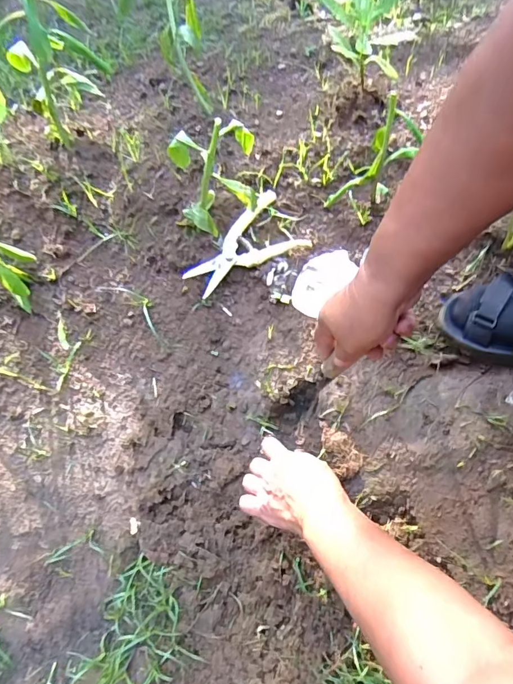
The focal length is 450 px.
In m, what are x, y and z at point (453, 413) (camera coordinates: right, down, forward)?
(0.275, 0.100, 0.593)

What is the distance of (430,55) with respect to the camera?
934 mm

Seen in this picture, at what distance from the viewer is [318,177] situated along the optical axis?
0.716 meters

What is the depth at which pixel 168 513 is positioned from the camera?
0.595 m

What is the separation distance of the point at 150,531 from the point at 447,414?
0.426 metres

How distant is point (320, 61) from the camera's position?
942 mm

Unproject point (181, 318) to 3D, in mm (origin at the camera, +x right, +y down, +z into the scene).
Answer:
(-104, -28, 700)

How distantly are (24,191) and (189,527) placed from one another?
564 millimetres

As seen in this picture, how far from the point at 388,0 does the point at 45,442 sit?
784 millimetres

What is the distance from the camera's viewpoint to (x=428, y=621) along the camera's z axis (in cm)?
24.5

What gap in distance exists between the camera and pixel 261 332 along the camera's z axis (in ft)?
2.214

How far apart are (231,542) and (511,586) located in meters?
0.357

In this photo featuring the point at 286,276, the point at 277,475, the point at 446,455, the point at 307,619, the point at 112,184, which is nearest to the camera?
the point at 277,475

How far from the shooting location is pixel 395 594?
273 millimetres

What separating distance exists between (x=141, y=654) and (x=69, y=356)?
415 mm

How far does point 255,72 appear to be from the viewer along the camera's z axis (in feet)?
3.176

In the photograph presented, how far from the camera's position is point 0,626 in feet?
1.861

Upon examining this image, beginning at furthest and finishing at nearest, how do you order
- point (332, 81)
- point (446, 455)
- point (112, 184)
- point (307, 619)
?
point (332, 81)
point (112, 184)
point (446, 455)
point (307, 619)

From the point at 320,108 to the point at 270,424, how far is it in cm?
54.0

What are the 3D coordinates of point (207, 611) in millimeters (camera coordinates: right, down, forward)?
(-60, 337, 536)

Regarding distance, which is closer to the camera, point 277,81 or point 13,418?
point 13,418

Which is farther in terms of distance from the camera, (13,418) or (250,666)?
(13,418)

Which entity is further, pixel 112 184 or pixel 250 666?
pixel 112 184
